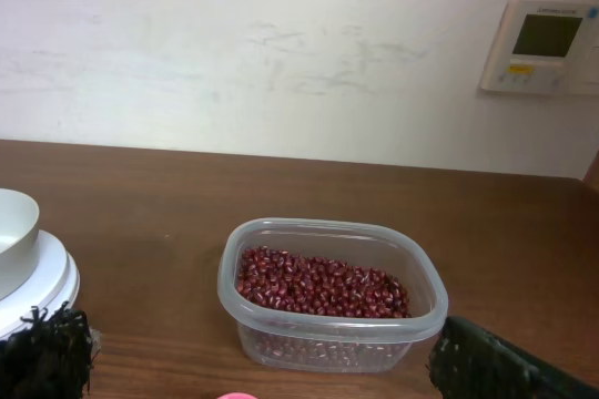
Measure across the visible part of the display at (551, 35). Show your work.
Actual span ≈ 8.1 cm
Edges: (519, 34), (573, 37)
Span in pixels = sqrt((573 - 519)^2 + (37 - 34)^2) = 54 px
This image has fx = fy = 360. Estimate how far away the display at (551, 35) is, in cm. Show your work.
Distance = focal length * actual span / span in pixels = 360 * 8.1 / 54 = 54.0 cm
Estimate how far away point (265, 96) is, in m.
0.585
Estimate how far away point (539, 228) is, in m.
0.483
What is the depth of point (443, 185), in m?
0.579
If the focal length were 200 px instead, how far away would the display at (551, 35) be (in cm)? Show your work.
Distance = focal length * actual span / span in pixels = 200 * 8.1 / 54 = 30.0 cm
